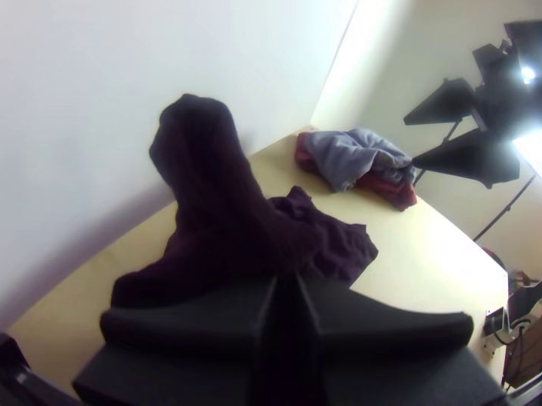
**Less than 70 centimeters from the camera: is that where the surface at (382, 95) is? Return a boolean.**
False

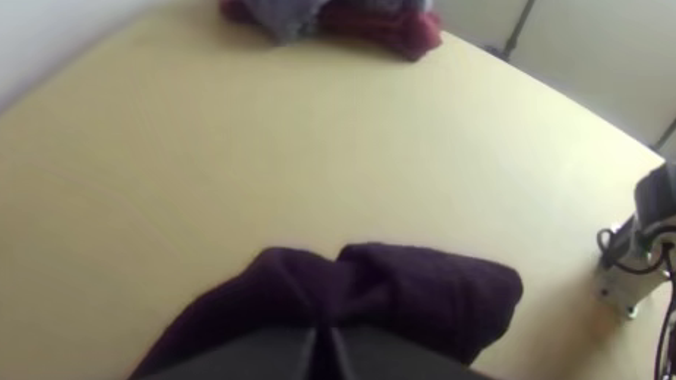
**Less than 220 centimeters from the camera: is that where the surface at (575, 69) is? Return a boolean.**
True

